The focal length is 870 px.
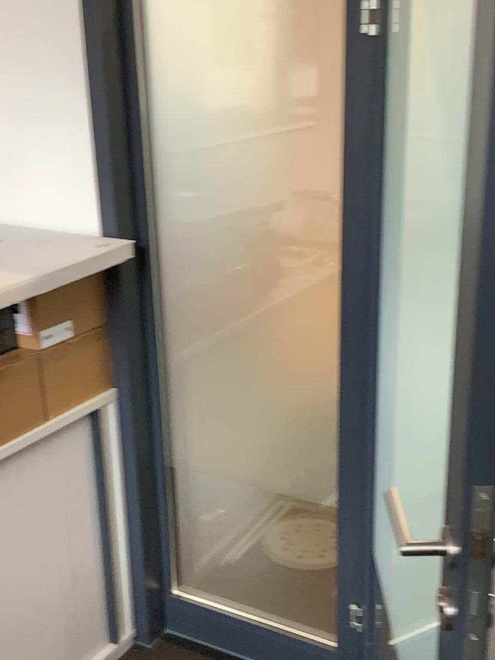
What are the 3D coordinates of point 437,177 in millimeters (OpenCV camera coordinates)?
(392, -314, 1799)

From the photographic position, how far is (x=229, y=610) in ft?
7.78

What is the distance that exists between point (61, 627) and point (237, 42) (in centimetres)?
148

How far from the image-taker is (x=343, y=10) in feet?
5.60

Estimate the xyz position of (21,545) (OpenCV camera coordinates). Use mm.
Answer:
(-527, 502, 2014)

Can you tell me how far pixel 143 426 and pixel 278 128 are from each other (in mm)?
851

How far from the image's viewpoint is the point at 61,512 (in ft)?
7.00

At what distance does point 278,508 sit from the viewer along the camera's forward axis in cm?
309

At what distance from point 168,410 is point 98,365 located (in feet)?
0.89

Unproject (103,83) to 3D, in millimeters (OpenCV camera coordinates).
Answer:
(-328, -558, 2003)

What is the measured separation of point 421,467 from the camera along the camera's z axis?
1074 mm

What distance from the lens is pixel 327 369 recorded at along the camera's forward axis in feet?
6.67

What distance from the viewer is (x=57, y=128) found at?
2.08m

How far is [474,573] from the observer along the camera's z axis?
3.28 feet

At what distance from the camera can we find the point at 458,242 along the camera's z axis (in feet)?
2.97

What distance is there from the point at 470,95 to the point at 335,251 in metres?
1.05
